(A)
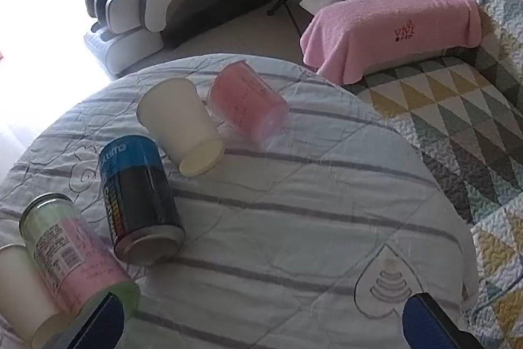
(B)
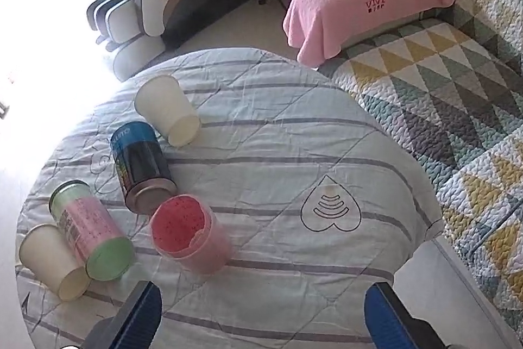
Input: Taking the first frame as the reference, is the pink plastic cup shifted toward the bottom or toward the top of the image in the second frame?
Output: Toward the bottom.
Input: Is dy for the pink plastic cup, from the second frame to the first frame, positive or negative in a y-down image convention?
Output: Negative.
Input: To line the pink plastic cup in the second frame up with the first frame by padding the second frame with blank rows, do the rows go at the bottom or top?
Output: Bottom.
